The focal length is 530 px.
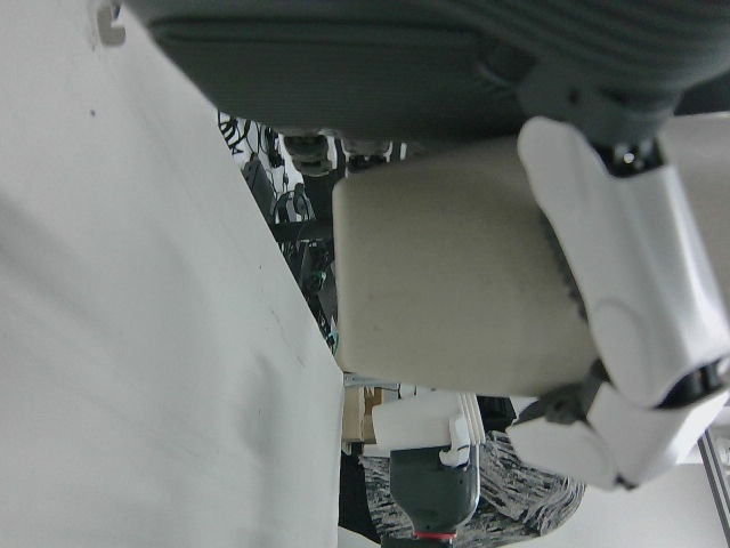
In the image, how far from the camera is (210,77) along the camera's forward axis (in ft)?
0.290

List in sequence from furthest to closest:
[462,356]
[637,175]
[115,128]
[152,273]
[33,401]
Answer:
[152,273] → [115,128] → [33,401] → [462,356] → [637,175]

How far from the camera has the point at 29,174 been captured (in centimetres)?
34.3

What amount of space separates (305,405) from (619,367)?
96.3 cm

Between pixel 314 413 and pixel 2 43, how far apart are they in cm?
87.4

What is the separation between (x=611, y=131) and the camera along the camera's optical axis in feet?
0.238

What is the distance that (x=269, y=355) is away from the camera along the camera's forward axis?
809mm

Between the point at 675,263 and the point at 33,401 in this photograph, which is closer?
the point at 675,263

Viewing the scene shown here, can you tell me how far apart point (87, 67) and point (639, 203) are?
438 mm

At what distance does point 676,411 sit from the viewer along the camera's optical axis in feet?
0.282

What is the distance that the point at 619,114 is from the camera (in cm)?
6.9

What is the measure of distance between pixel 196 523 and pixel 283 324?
0.377 meters

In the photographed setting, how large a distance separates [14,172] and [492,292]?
336 millimetres

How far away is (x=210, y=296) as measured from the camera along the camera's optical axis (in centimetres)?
60.7

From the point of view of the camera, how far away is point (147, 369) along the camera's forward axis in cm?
47.5

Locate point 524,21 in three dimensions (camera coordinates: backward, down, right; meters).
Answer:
(-0.063, -0.030, 0.019)

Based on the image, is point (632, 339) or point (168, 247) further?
point (168, 247)

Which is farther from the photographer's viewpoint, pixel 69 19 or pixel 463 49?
pixel 69 19

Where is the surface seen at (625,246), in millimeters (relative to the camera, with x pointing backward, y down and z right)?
(-79, -4, 39)

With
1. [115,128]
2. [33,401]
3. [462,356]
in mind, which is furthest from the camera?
[115,128]

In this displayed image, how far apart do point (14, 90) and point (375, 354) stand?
33.5 cm

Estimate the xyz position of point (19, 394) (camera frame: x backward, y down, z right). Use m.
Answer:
(-0.329, 0.077, -0.217)

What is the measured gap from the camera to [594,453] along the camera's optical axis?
102 mm
